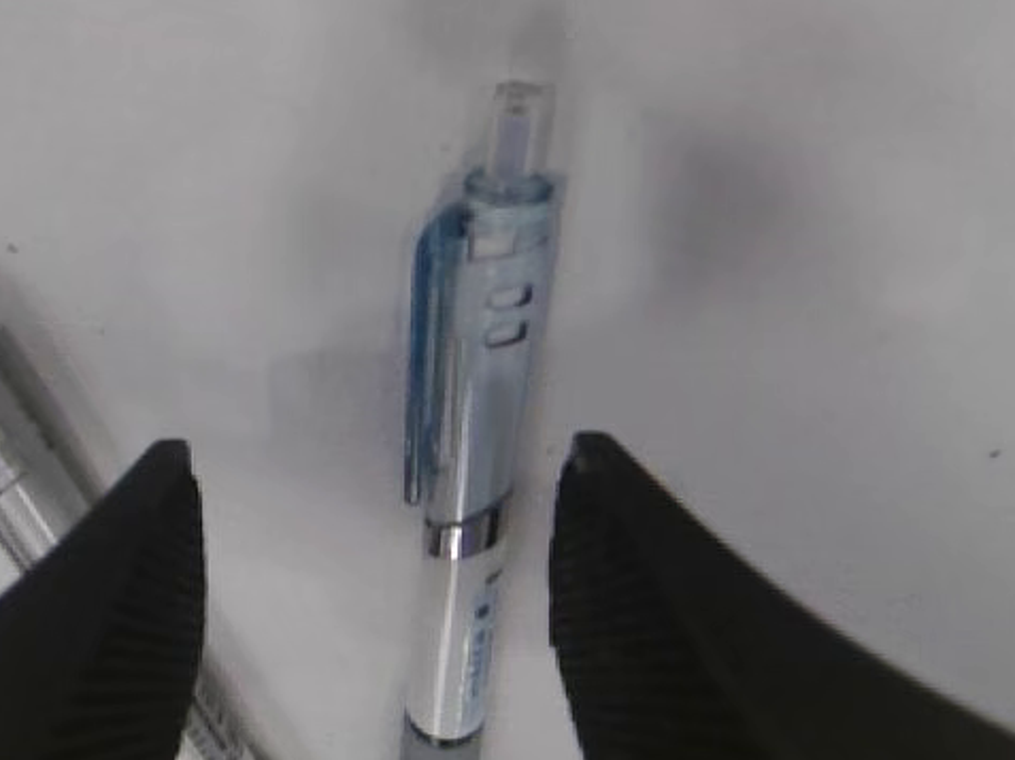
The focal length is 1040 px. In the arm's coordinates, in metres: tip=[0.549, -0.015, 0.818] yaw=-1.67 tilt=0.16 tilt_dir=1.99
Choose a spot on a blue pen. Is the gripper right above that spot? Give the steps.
Blue pen: at (464, 480)
Going straight down, the gripper lands at: (390, 365)
Error right in the image ≈ 0.010 m
Error up in the image ≈ -0.012 m
Image right, in the arm's axes = (cos(yaw), sin(yaw)) = (cos(-1.67), sin(-1.67)) = (-0.099, -0.995)
Image up, in the arm's axes = (-sin(yaw), cos(yaw)) = (0.995, -0.099)
Move = error right × image right + error up × image up = 0.010 × (-0.099, -0.995) + (-0.012) × (0.995, -0.099) = (-0.013, -0.009) m
Goal = tip + move = (0.549, -0.015) + (-0.013, -0.009) = (0.536, -0.024) m
Distance to move = √((-0.013)² + (-0.009)²) = 0.016 m
Lined up (within 0.02 m)? 0.016 < 0.02, so yes
